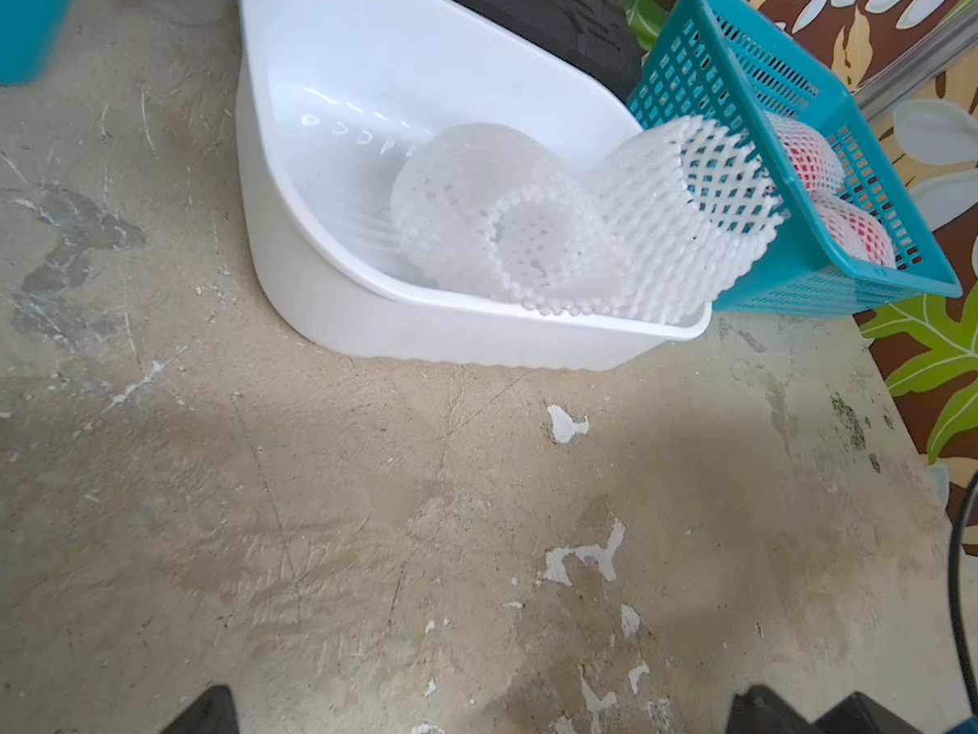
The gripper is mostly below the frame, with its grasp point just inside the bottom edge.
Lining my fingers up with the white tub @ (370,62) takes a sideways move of 2 inches left.
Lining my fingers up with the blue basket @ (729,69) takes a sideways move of 6 inches right.
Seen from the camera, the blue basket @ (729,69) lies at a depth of 15 inches.
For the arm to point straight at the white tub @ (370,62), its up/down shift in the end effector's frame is 4 inches up.
